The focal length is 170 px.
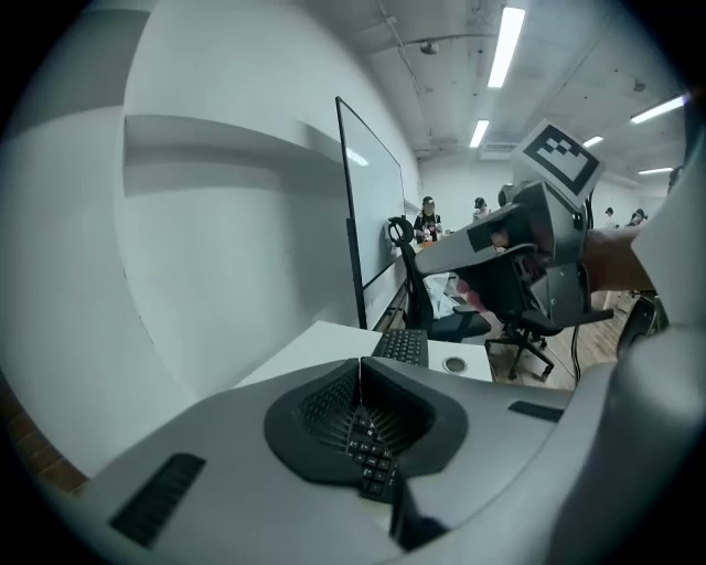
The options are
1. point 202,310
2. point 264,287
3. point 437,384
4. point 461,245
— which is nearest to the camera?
point 437,384

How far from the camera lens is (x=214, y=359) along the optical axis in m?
0.439

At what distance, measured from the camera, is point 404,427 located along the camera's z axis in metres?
0.066

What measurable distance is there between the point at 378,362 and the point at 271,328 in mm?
713

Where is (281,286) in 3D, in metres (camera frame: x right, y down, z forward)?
(-0.338, 0.035, 0.722)

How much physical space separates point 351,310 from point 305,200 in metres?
0.854

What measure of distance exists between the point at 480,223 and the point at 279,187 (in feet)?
2.644

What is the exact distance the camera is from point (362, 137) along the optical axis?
73.3 centimetres

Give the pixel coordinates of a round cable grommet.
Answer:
(452, 363)

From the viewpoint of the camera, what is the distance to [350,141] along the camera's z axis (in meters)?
0.636

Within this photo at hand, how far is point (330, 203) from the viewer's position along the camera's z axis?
1.001 meters

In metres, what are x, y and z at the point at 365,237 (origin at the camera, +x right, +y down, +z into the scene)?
(0.048, -0.204, 0.812)

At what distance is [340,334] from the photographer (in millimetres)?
574

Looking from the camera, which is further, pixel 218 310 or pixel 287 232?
pixel 287 232

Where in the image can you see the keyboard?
[405,348]

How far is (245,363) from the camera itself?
550 millimetres

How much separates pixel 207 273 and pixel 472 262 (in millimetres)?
661

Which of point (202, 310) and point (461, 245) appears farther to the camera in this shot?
point (202, 310)

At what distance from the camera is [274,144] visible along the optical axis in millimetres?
497
